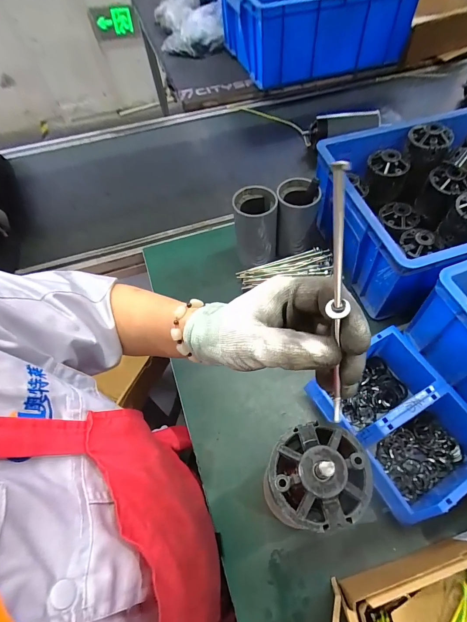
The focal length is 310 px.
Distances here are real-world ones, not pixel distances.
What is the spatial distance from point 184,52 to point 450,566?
1542 millimetres

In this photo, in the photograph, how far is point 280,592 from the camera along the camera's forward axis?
32.5 cm

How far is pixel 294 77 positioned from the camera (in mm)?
1020

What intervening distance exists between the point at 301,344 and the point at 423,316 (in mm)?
370

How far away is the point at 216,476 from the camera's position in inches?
15.87

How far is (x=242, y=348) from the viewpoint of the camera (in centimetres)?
20.1

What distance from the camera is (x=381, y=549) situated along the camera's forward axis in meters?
0.33

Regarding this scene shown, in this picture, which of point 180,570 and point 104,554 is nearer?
point 104,554

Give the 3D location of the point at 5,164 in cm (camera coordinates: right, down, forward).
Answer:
(-56.2, -34.9, 88.3)

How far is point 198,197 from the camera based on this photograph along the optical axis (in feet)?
2.64

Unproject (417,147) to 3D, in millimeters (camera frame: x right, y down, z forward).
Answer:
(328, -277, 548)

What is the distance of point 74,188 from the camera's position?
2.869 feet

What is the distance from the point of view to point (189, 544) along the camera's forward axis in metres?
0.25

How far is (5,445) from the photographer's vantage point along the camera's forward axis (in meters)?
0.19

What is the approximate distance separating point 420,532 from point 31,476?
43.6cm

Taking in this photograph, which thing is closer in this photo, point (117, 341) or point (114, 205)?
point (117, 341)

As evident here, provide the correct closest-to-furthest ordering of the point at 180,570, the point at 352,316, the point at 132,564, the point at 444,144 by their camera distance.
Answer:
1. the point at 352,316
2. the point at 132,564
3. the point at 180,570
4. the point at 444,144

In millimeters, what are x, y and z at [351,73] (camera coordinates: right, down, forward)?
(385, -727, 1034)

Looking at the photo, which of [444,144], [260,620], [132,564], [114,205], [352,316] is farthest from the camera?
[114,205]

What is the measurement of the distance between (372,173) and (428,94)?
2.192 ft

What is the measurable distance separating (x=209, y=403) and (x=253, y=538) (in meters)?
0.19

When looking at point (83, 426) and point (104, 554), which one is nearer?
point (104, 554)

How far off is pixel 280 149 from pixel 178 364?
0.69 metres
